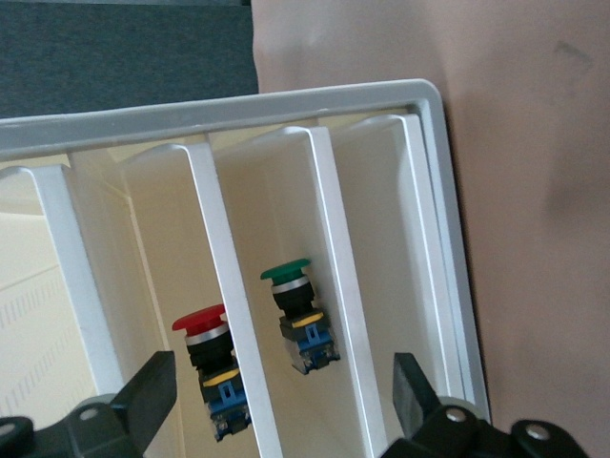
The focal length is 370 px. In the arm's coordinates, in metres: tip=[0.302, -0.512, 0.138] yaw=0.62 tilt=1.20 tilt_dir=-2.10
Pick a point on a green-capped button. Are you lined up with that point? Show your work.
Green-capped button: at (294, 309)
Spot straight below the gripper: (518, 289)
Error right in the image ~ -0.085 m
Error up in the image ~ -0.040 m
Image right, in the arm's axes = (cos(yaw), sin(yaw)) = (cos(0.62), sin(0.62)) = (0.814, 0.581)
Image up, in the arm's axes = (-sin(yaw), cos(yaw)) = (-0.581, 0.814)
Move = error right * image right + error up * image up = -0.085 * (0.814, 0.581) + (-0.040) * (-0.581, 0.814) = (-0.046, -0.082) m
Target = tip + move = (0.302, -0.512) + (-0.046, -0.082) = (0.256, -0.594) m
Distance to move = sqrt((-0.046)**2 + (-0.082)**2) = 0.094 m
Lined up (within 0.02 m)? 0.094 >= 0.02, so no
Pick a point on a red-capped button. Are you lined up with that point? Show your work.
Red-capped button: at (205, 357)
Spot straight below the gripper: (518, 289)
Error right in the image ~ -0.070 m
Error up in the image ~ -0.045 m
Image right, in the arm's axes = (cos(yaw), sin(yaw)) = (cos(0.62), sin(0.62)) = (0.814, 0.581)
Image up, in the arm's axes = (-sin(yaw), cos(yaw)) = (-0.581, 0.814)
Move = error right * image right + error up * image up = -0.070 * (0.814, 0.581) + (-0.045) * (-0.581, 0.814) = (-0.031, -0.077) m
Target = tip + move = (0.302, -0.512) + (-0.031, -0.077) = (0.271, -0.589) m
Distance to move = sqrt((-0.031)**2 + (-0.077)**2) = 0.083 m
Lined up (within 0.02 m)? 0.083 >= 0.02, so no
